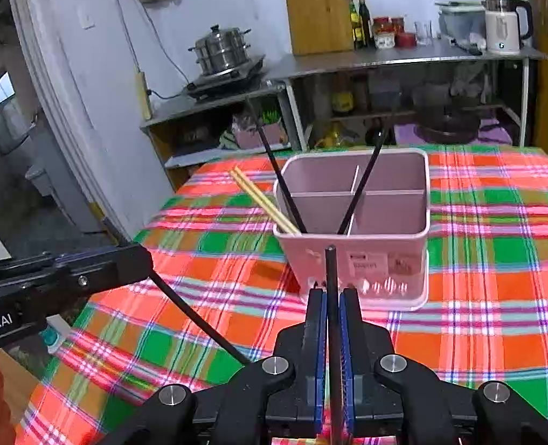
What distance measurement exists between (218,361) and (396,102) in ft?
4.910

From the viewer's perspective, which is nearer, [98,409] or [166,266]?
[98,409]

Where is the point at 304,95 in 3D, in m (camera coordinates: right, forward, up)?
(0.133, 1.492, 0.601)

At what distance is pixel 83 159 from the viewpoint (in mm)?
1290

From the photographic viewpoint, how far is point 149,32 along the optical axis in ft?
4.770

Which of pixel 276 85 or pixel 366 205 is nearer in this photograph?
pixel 366 205

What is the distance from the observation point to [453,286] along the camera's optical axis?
1.076 feet

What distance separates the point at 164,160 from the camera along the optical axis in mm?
1668

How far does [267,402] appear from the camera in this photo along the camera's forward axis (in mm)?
71

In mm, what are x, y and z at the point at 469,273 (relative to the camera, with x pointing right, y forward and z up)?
(223, 331, -61)

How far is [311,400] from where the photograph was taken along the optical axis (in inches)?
2.76

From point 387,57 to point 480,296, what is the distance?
3.828 feet

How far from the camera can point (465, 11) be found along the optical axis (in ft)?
3.437

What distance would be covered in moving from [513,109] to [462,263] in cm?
137.6

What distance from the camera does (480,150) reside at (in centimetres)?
53.0

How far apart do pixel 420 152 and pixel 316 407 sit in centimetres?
29.8

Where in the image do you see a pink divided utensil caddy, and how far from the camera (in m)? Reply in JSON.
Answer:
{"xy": [385, 269], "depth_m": 0.305}

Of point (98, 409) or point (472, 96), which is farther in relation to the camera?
point (472, 96)
